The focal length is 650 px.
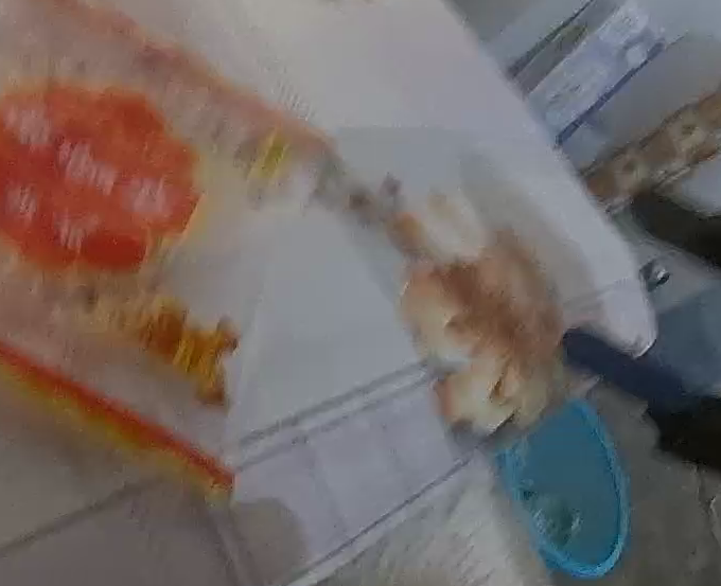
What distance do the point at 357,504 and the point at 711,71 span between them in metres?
1.863

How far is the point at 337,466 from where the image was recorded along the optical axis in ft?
0.558

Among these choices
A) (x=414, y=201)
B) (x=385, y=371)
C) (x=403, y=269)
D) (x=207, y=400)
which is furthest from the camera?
(x=414, y=201)

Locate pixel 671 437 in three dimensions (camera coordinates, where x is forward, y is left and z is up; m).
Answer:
(0.237, -0.127, -0.053)

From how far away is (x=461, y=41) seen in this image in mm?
425

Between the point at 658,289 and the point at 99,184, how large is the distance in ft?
5.795

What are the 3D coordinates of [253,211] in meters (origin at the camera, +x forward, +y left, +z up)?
(0.203, 0.033, 0.026)

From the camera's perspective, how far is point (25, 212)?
0.489 feet

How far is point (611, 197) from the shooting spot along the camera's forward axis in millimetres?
1649

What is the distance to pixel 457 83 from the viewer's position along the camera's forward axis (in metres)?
0.374

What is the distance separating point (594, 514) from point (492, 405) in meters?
0.639

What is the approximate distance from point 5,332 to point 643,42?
1558mm

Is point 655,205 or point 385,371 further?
point 385,371

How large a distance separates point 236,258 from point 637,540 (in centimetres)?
123.1

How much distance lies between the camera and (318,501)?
0.526 ft

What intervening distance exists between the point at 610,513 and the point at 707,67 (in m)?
1.423

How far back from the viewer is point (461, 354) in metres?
0.230

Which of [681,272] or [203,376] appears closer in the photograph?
[203,376]

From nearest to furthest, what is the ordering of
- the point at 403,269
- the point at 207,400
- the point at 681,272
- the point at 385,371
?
the point at 207,400, the point at 385,371, the point at 403,269, the point at 681,272

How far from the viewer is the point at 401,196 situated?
262mm

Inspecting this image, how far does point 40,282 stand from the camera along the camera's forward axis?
0.464 feet

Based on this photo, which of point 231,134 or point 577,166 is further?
point 577,166

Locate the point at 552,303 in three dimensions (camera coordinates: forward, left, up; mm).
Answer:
(298, -90, -3)
